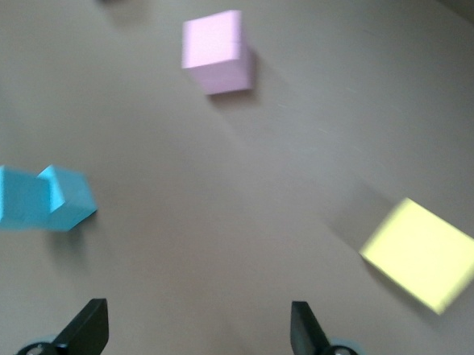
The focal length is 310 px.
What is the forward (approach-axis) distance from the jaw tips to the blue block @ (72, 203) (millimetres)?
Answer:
243
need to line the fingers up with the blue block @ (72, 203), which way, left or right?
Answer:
left
